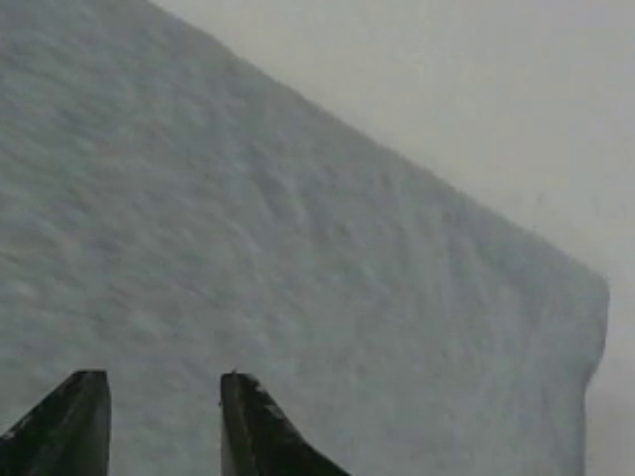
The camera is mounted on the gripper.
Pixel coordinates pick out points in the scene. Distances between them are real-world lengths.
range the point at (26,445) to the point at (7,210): 0.136 metres
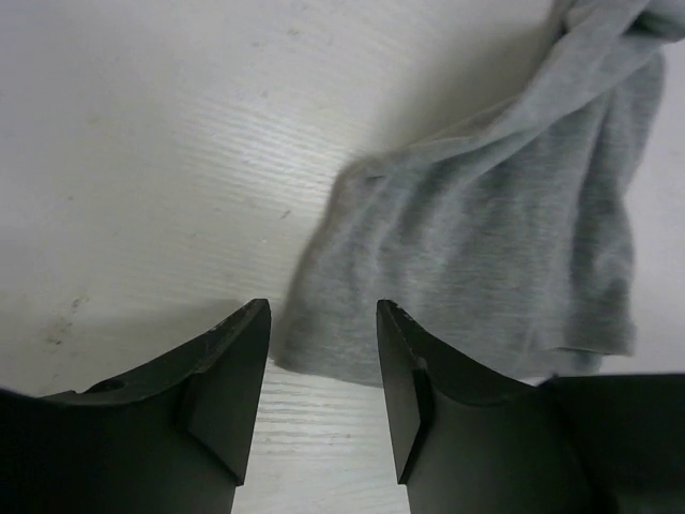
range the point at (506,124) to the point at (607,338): 0.146 metres
